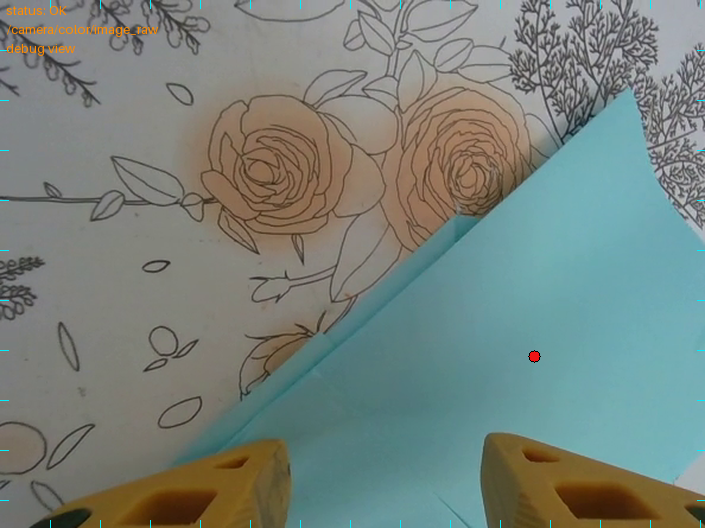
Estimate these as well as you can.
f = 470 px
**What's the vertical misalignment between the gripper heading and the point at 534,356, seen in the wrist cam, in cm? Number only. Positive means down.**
-0.6

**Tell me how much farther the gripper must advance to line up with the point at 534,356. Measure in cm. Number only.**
2.8

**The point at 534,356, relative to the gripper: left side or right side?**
right

